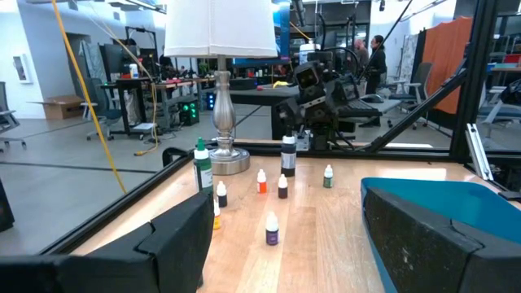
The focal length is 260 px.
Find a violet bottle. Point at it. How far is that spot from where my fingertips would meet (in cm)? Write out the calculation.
Where the fingertips would meet: at (287, 195), depth ≈ 11.0 cm
Violet bottle: at (271, 229), depth ≈ 38.3 cm
Ahead = object depth - fingertip depth = 38.3 - 11.0 = 27.3 cm
Right of the fingertips ≈ 0.3 cm
Down from the fingertips ≈ 9.8 cm
Straight-line distance = √(ahead² + right² + down²) = √(27.3² + 0.3² + 9.8²) = 29.0 cm
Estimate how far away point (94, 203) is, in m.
2.205
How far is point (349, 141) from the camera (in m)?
0.832
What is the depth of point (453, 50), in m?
3.372
